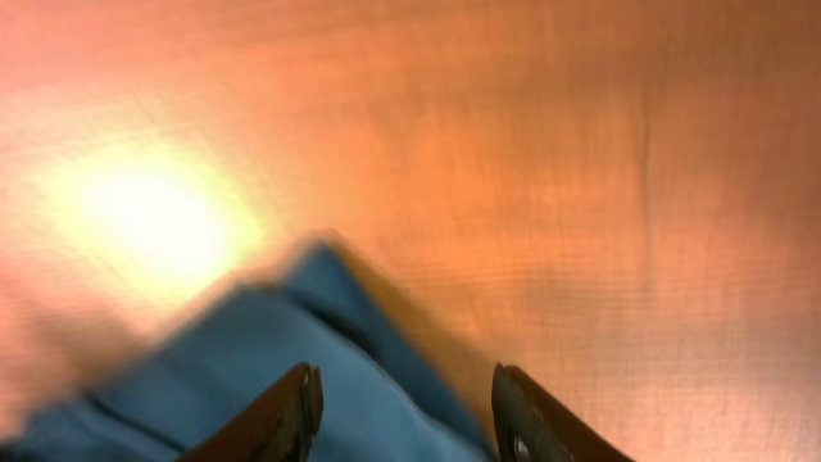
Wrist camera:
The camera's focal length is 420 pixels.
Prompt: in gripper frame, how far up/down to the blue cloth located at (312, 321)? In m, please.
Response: 0.051m down.

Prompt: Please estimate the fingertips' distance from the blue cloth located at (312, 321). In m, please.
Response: 0.113m.

